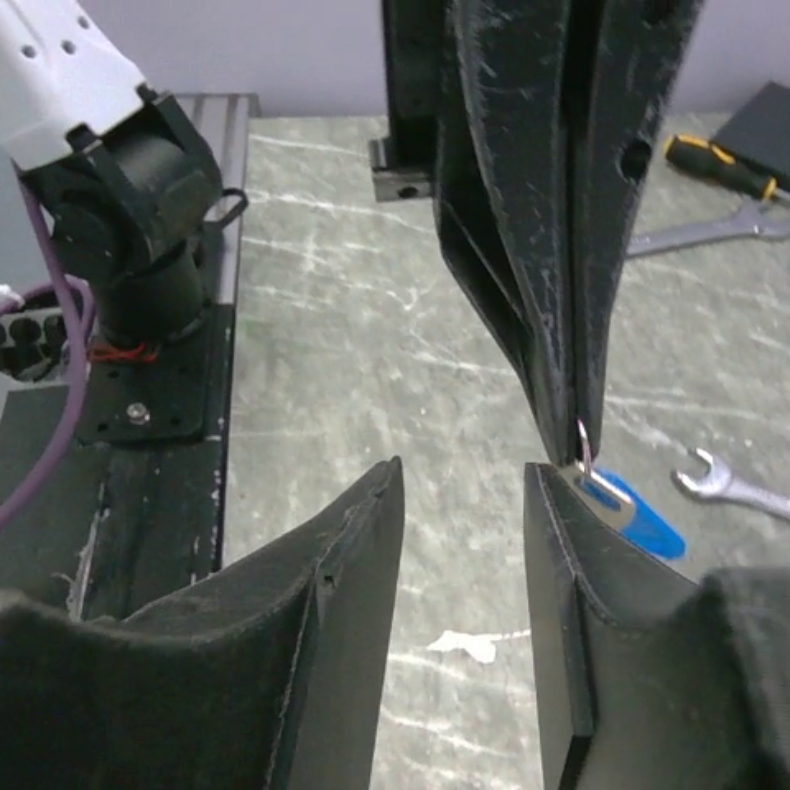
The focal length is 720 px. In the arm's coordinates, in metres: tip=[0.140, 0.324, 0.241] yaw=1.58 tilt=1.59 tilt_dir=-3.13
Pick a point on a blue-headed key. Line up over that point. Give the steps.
Blue-headed key: at (611, 497)
Going straight down, the gripper lands at: (429, 768)
Error right in the image: about 0.041 m
Error up in the image: about 0.022 m
Image right, in the arm's axes = (cos(yaw), sin(yaw)) = (cos(1.58), sin(1.58)) = (-0.009, 1.000)
Image up, in the arm's axes = (-sin(yaw), cos(yaw)) = (-1.000, -0.009)
Move = error right * image right + error up * image up = 0.041 * (-0.009, 1.000) + 0.022 * (-1.000, -0.009) = (-0.022, 0.041) m
Goal = tip + move = (0.140, 0.324) + (-0.022, 0.041) = (0.118, 0.365) m
Length of the move = sqrt((-0.022)^2 + 0.041^2) = 0.047 m
Lined up before the move (within 0.02 m)? 0.047 >= 0.02, so no
